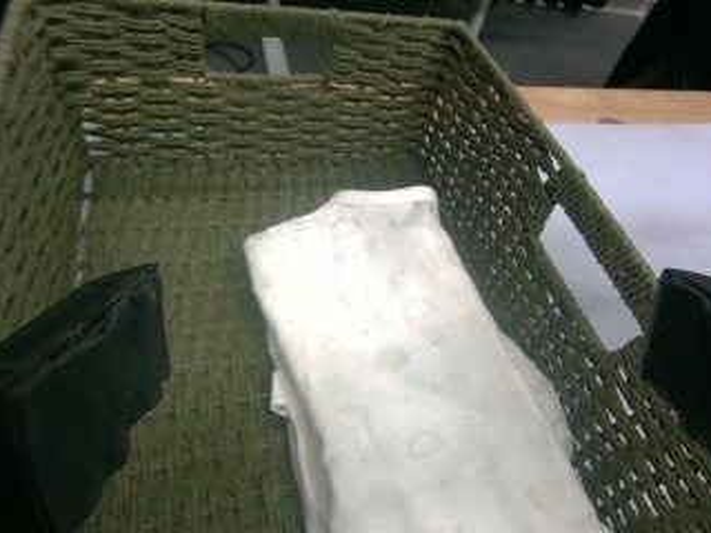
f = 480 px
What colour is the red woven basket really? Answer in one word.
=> Green
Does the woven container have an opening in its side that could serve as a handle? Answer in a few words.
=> Yes, it does.
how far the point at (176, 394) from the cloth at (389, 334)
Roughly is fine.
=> 12 cm.
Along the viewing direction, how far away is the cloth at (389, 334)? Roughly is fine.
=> 26 cm.
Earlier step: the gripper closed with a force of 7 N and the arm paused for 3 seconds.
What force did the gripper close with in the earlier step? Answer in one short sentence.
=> The gripper closed with a force of 7 N.
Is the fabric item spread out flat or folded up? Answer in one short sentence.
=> The fabric is folded up.
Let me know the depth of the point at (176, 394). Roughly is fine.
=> 25 cm.
